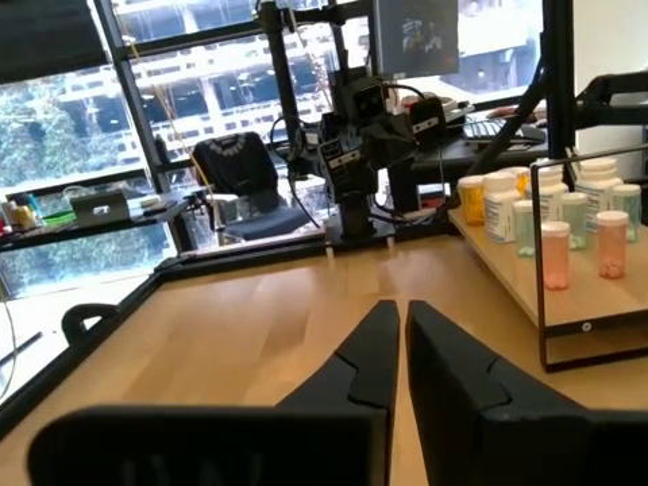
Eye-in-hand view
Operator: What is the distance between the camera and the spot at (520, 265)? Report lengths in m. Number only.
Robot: 0.464
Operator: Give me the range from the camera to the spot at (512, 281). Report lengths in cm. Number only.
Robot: 43.5
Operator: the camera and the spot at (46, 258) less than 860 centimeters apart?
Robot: yes
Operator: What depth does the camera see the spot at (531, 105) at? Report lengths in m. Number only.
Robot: 0.686
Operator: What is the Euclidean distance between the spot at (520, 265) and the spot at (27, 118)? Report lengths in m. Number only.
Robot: 3.728
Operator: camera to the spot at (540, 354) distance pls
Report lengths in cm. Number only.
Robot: 35.6
